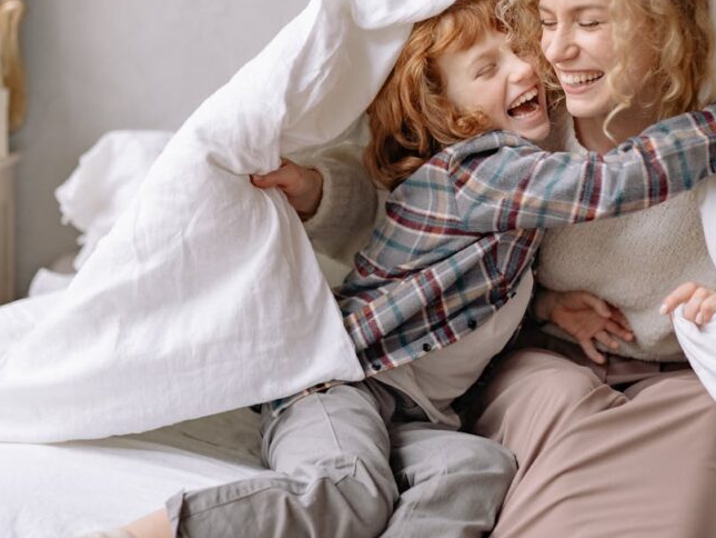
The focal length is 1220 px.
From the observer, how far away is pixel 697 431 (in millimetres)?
1420

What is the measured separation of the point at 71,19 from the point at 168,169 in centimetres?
148

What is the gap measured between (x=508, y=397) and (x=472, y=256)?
0.19 m

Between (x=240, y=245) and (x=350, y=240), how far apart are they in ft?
0.91

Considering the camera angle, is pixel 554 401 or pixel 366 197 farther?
pixel 366 197

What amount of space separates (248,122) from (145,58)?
4.78 feet

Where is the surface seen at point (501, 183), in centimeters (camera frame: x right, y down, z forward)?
(18, -11, 154)

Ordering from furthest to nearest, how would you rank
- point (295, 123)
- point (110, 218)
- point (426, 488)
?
point (110, 218), point (295, 123), point (426, 488)

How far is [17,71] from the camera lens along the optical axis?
2.89 meters

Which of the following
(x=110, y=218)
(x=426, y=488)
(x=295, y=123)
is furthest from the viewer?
(x=110, y=218)

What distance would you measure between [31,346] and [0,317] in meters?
0.61

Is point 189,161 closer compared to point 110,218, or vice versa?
point 189,161

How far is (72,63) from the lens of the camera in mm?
2946

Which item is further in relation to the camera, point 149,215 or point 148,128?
point 148,128

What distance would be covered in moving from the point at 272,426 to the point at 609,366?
50 cm

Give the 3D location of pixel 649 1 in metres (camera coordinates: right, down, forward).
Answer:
(0.36, -0.33, 1.50)

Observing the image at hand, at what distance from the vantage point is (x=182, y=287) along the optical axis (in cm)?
158

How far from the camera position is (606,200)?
1478mm

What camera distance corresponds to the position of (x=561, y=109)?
1750mm

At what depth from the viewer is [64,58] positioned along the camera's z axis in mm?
2945

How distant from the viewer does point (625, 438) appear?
1.41 meters

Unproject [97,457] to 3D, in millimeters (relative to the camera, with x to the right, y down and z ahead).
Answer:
(-322, 232, 1515)

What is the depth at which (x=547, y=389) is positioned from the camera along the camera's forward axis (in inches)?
60.0
